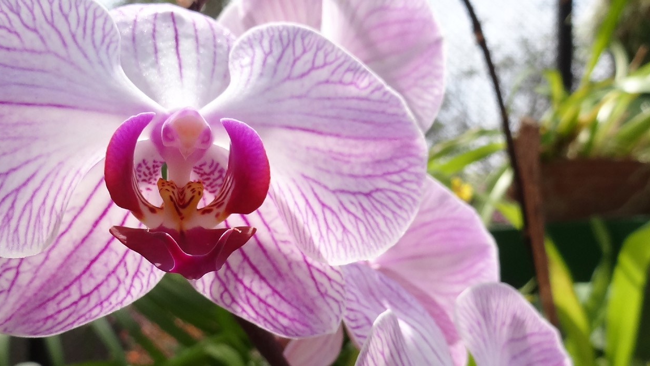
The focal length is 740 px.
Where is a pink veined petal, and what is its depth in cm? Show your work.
Position in the image: (327, 140)
Edges: (257, 28), (389, 244)
Span in pixels = √((389 - 257)² + (244 - 28)²) = 253 px
Physical span ≈ 4.4 cm
Depth = focal length × physical span / span in pixels = 740 × 4.4 / 253 = 12.9 cm
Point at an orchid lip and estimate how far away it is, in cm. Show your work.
Position in the image: (183, 195)
Edges: (174, 112), (199, 277)
Span in pixels = √((199 - 174)² + (277 - 112)²) = 167 px
Physical span ≈ 2.8 cm
Depth = focal length × physical span / span in pixels = 740 × 2.8 / 167 = 12.4 cm
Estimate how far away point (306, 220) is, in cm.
13.4
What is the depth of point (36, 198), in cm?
13.0
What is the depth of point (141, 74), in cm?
13.1
